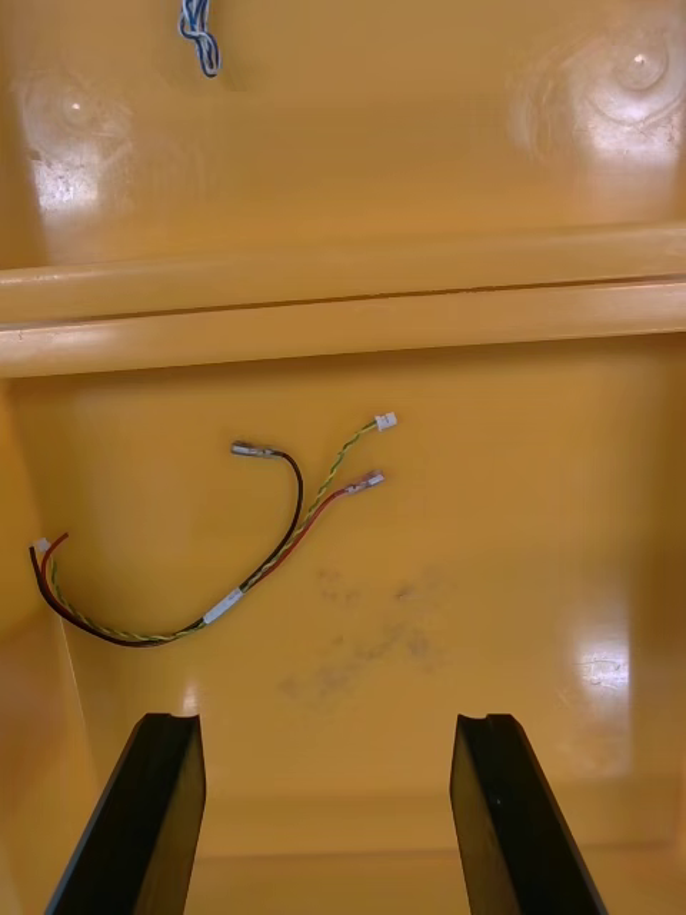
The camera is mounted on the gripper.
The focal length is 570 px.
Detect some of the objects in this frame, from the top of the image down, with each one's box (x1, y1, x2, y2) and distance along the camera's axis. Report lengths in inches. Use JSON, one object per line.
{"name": "blue white cable", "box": [179, 0, 222, 79], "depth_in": 7.8}
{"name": "yellow plastic bin", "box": [0, 0, 686, 915], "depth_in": 8.5}
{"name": "multicolored wire harness", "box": [30, 413, 397, 648], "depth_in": 10.0}

